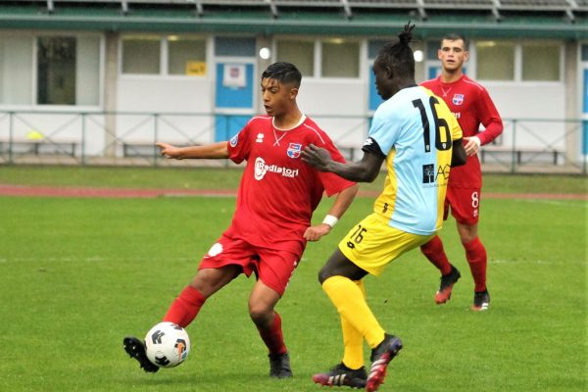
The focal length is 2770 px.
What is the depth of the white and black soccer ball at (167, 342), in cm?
1618.7
